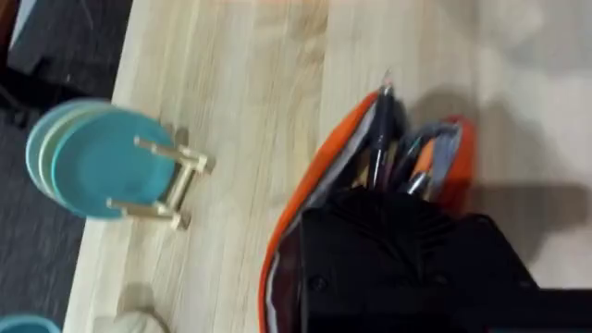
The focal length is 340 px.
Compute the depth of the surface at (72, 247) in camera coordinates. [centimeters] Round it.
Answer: 179cm.
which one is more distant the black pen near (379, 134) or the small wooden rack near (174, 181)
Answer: The small wooden rack.
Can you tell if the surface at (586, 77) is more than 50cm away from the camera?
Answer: No.
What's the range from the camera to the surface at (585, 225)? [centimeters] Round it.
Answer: 22cm.
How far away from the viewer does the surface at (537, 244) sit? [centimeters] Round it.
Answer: 23cm.
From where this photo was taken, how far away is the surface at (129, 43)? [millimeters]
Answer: 483mm.
